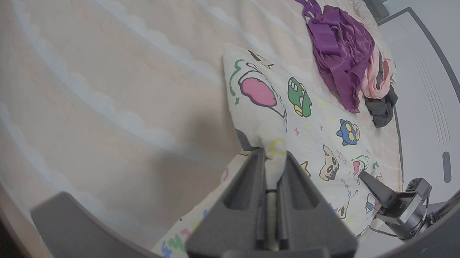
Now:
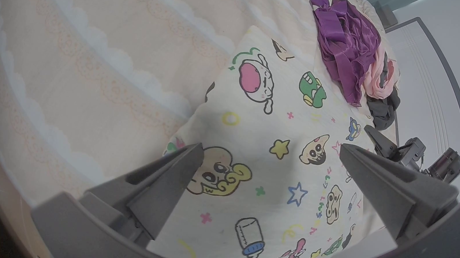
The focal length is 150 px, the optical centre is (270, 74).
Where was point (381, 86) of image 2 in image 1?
[378, 87]
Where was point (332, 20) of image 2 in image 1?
[326, 34]
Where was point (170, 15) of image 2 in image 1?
[170, 65]
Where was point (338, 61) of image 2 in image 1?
[334, 74]
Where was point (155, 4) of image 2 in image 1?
[153, 56]
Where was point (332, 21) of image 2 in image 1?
[326, 34]
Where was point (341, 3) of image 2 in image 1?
[333, 12]
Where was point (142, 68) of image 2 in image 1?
[155, 126]
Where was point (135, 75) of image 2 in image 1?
[151, 134]
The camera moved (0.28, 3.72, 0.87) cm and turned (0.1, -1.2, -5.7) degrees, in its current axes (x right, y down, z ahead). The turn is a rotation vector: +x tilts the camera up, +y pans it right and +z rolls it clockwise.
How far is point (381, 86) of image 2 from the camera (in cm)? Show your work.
Match in image 1: (378, 87)
Lens distortion: too large to triangulate
Depth ≈ 37.4 cm
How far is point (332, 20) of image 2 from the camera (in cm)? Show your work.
Match in image 1: (326, 34)
Lens distortion: too large to triangulate
Depth ≈ 26.4 cm
